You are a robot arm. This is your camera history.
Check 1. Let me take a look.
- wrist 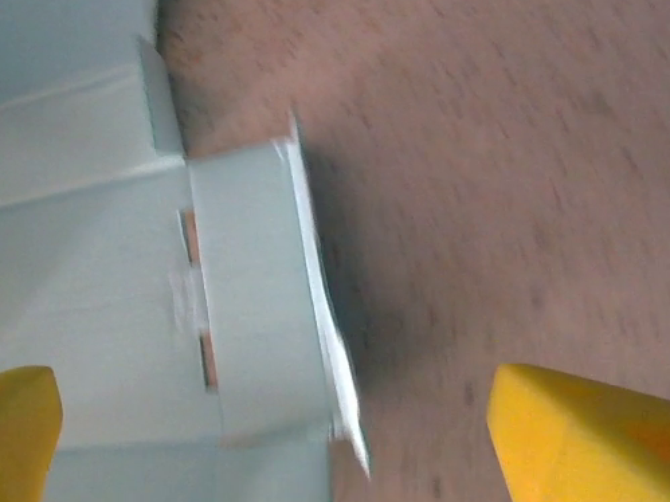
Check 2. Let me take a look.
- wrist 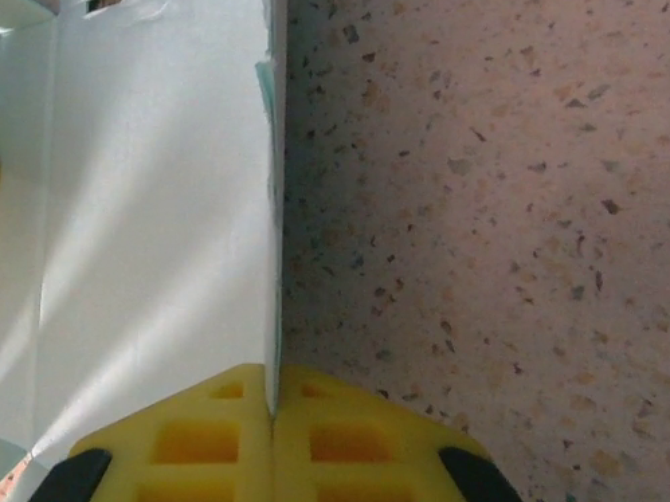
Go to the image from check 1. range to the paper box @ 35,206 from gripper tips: 161 mm
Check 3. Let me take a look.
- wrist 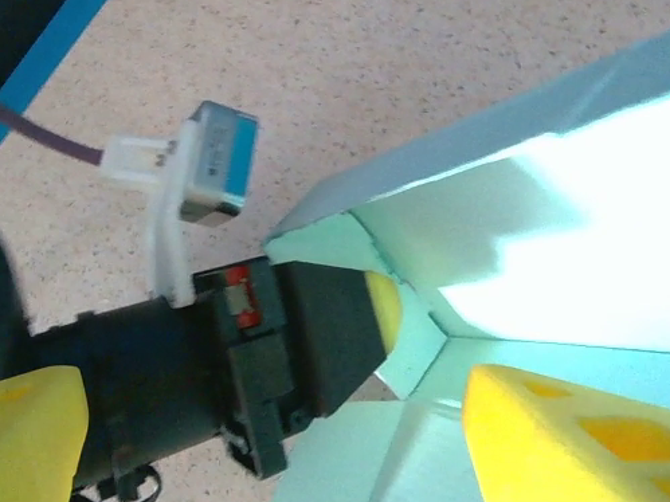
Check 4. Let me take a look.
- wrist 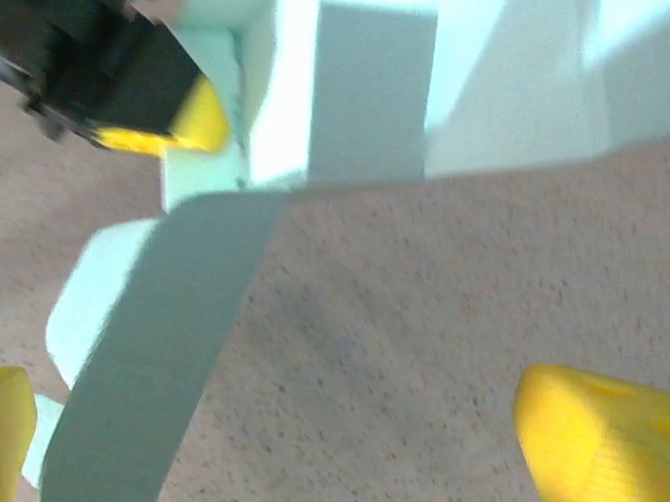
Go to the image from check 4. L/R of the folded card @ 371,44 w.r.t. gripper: Right
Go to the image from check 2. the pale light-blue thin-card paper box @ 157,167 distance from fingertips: 76 mm
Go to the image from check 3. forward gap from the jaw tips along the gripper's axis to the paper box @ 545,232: 78 mm
